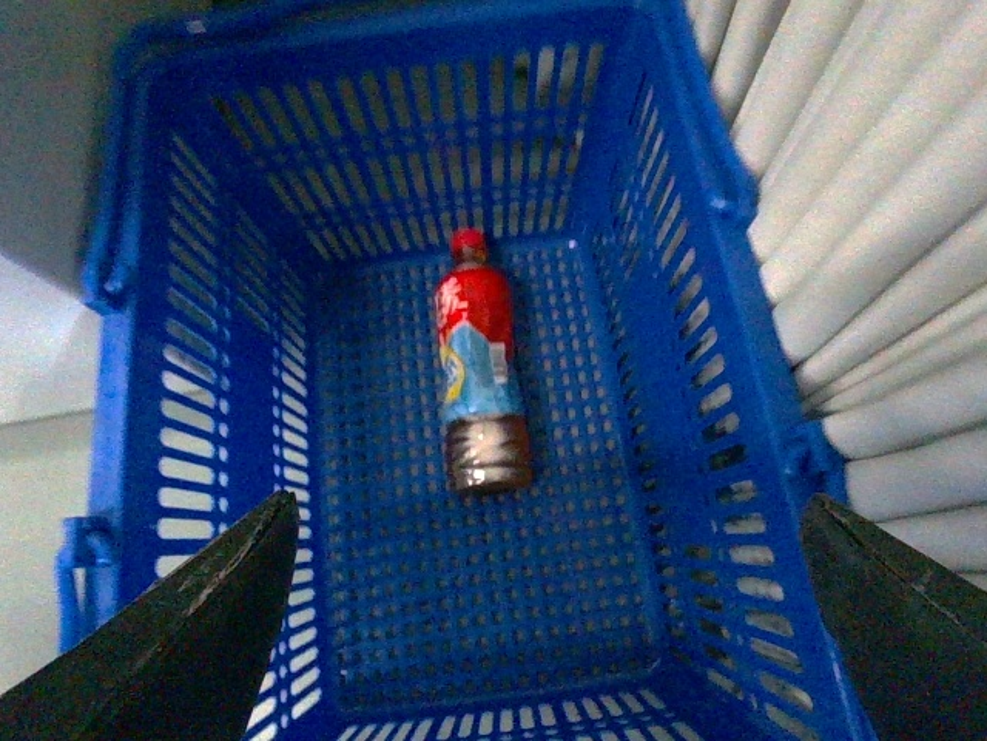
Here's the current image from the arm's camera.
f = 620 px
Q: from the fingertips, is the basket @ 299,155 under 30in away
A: Yes.
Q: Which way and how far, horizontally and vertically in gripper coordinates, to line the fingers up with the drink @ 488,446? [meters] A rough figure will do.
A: 0.01m left / 0.21m down.
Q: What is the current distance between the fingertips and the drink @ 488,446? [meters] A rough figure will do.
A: 0.37m.
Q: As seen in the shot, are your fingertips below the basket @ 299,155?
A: Yes.
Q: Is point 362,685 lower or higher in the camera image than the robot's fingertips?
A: Lower.
